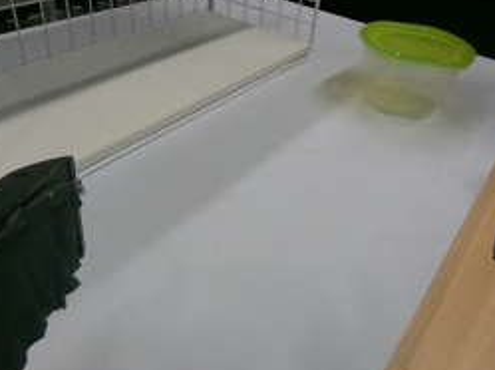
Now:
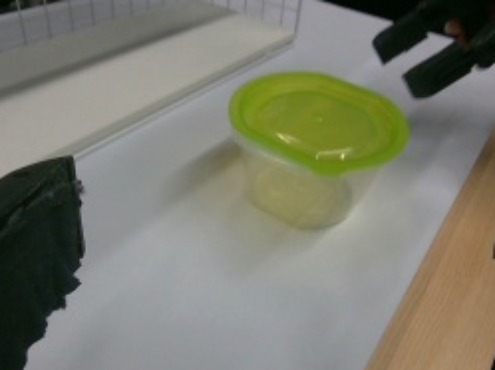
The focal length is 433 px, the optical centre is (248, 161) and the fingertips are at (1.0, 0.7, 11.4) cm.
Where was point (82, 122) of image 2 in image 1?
[103, 132]
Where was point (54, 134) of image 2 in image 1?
[76, 143]
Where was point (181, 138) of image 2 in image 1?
[200, 148]
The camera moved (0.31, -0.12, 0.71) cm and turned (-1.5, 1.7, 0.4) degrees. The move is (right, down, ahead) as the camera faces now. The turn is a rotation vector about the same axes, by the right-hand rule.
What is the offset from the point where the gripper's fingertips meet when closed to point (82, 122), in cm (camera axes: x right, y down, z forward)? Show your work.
Match in image 1: (103, 132)
Lens distortion: small
Without the rotation = (103, 132) rotated by (1.5, -1.7, -0.4) degrees = (88, 121)
Shift in x = 88 − 82 = 6 px, too small to triangulate
Depth by eye ≈ 31.1 cm
Right of the camera = (x − centre x) × depth ÷ focal length = (82 − 248) × 31.1 ÷ 433 = -11.9 cm
Down from the camera = (y − centre y) × depth ÷ focal length = (122 − 161) × 31.1 ÷ 433 = -2.8 cm
Offset = (right, down, depth) − fingertips = (-11.9, -2.8, 31.1) − (1.0, 0.7, 11.4) = (-12.9, -3.5, 19.7) cm
Would closing now pinch that exact spot? no
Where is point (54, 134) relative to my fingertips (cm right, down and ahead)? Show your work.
Match in image 1: (76, 143)
Lens distortion: small
Without the rotation = (76, 143) rotated by (1.5, -1.7, -0.4) degrees = (61, 133)
Shift in x = 61 − 54 = 7 px, too small to triangulate
Depth by eye ≈ 29.8 cm
Right of the camera = (x − centre x) × depth ÷ focal length = (54 − 248) × 29.8 ÷ 433 = -13.4 cm
Down from the camera = (y − centre y) × depth ÷ focal length = (134 − 161) × 29.8 ÷ 433 = -1.9 cm
Offset = (right, down, depth) − fingertips = (-13.4, -1.9, 29.8) − (1.0, 0.7, 11.4) = (-14.4, -2.6, 18.4) cm
Would closing now pinch that exact spot? no
